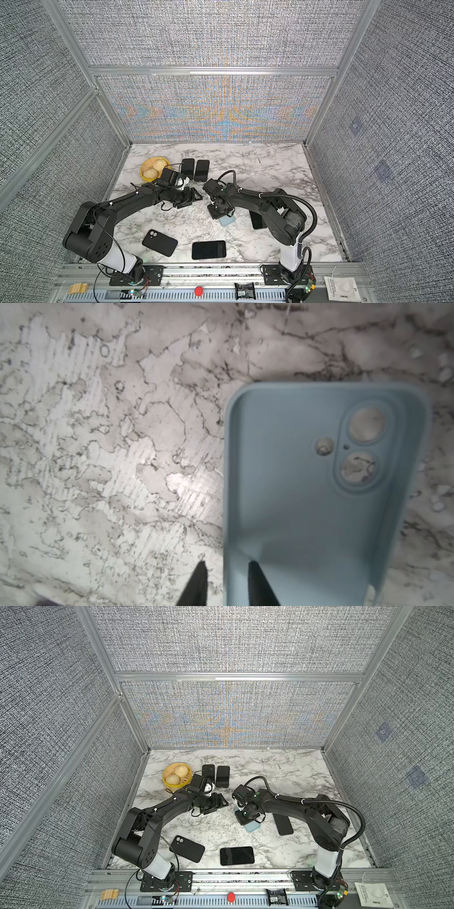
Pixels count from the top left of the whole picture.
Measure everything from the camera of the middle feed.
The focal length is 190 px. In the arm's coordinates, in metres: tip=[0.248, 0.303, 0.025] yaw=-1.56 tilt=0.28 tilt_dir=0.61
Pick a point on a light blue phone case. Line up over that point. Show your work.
Light blue phone case: pixel (317, 507)
Going straight down, the gripper lands at: (228, 559)
Gap right in the image ≈ 0.043 m
Gap up in the image ≈ 0.032 m
Image right, in the arm's axes = (cos(yaw), sin(yaw)) = (cos(-1.56), sin(-1.56)) = (0.011, -1.000)
Image up, in the arm's axes = (-sin(yaw), cos(yaw)) = (1.000, 0.011)
Move = gap right × image right + gap up × image up = 0.043 × (0.011, -1.000) + 0.032 × (1.000, 0.011) = (0.032, -0.043) m
Goal = tip + move = (0.248, 0.303) + (0.032, -0.043) = (0.280, 0.260) m
Length of the move = √(0.032² + (-0.043)²) = 0.054 m
Lined up before moving (within 0.02 m)? 0.054 ≥ 0.02, so no
